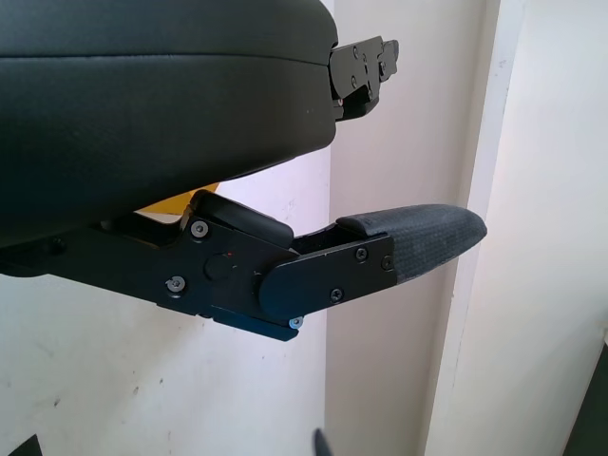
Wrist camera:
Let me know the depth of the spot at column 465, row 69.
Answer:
16.9 inches
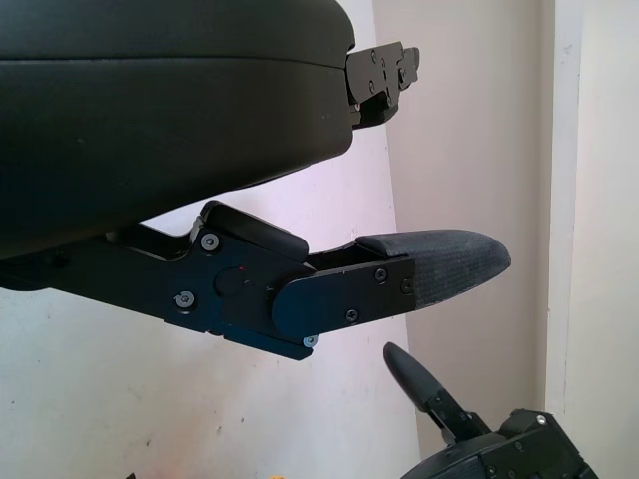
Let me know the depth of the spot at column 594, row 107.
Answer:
17.0 inches
